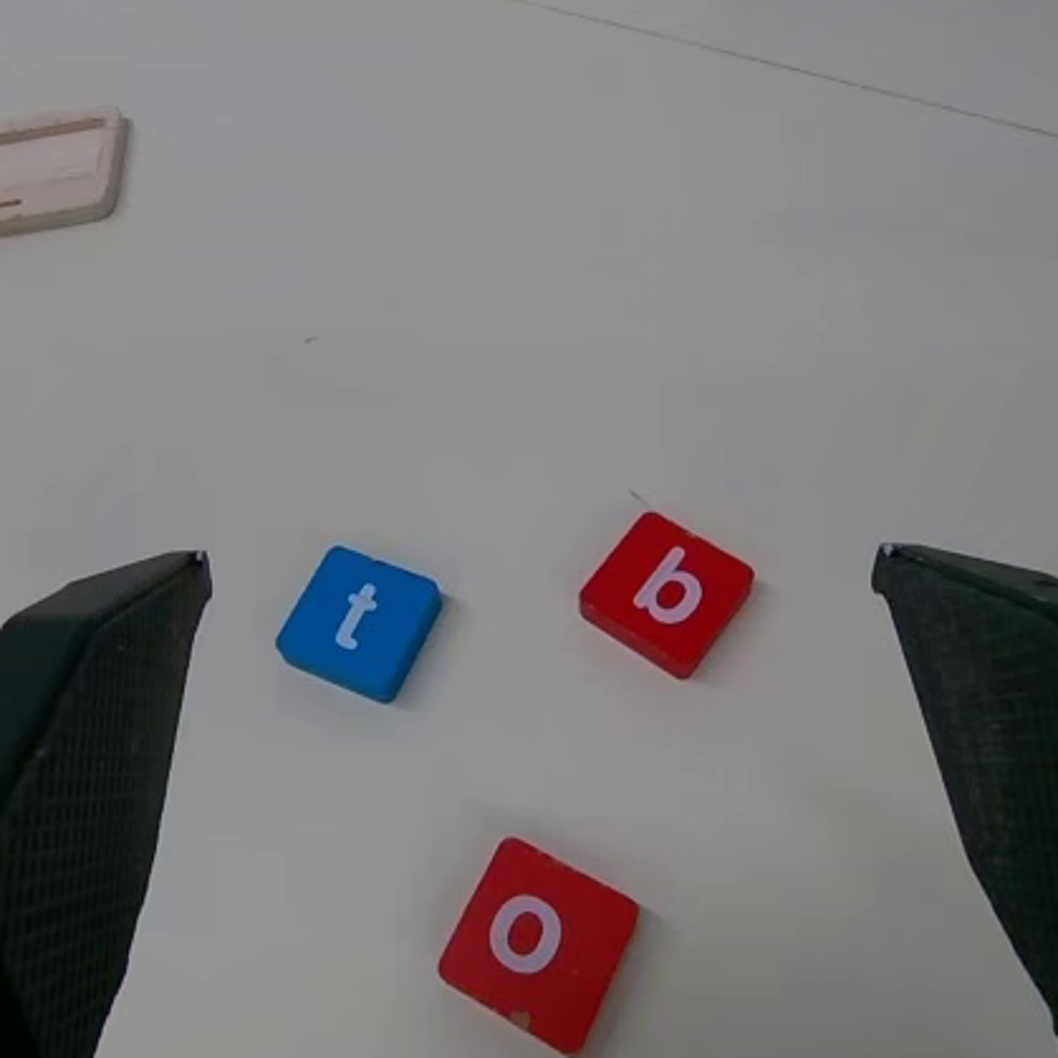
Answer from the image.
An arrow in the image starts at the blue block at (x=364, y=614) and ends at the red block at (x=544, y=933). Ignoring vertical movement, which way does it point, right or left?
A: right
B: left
A
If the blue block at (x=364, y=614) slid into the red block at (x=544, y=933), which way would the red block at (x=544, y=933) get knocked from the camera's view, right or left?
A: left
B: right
B
